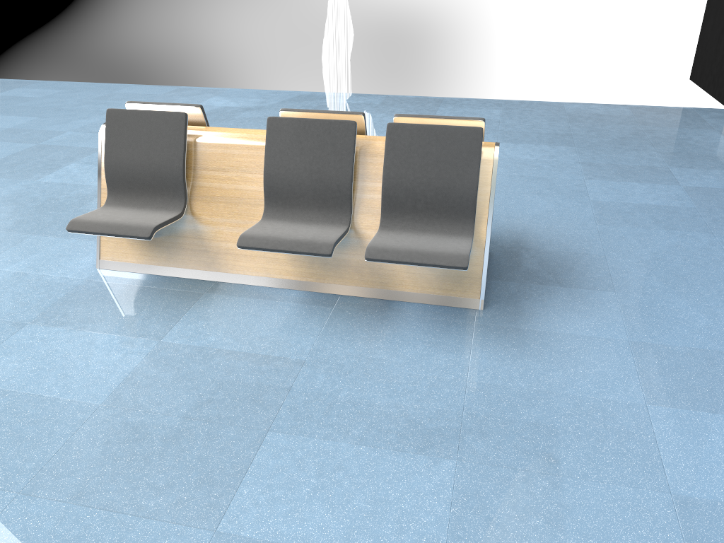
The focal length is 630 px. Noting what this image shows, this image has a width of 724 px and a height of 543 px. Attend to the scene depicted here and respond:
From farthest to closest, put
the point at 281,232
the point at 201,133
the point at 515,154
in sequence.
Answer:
the point at 515,154 > the point at 201,133 > the point at 281,232

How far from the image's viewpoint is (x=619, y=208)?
15.0 feet

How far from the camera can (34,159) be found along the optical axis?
226 inches

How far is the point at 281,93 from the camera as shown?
329 inches

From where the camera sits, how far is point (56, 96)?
325 inches

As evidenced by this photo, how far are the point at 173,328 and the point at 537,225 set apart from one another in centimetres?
252

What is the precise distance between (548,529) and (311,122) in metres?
2.24

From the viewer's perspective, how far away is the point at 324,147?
3.30 meters

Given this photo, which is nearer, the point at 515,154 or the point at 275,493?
the point at 275,493

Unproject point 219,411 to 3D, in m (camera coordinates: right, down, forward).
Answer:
(-0.59, 0.57, 2.58)

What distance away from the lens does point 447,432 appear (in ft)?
8.06

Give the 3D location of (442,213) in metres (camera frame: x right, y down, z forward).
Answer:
(0.41, -0.30, 3.24)

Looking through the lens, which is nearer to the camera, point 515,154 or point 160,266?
point 160,266

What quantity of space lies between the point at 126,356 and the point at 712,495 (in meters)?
2.46

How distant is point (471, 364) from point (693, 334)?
1.15 m

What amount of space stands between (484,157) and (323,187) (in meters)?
0.85

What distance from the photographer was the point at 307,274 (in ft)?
11.4

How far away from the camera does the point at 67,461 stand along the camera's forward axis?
7.62ft

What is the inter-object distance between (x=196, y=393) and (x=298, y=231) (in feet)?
3.23

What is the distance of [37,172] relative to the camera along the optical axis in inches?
213

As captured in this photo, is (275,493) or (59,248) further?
(59,248)

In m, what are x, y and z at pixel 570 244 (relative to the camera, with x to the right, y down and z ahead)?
(1.34, -0.17, 4.02)

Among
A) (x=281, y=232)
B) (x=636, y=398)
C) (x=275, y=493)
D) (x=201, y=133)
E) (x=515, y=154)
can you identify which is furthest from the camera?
(x=515, y=154)
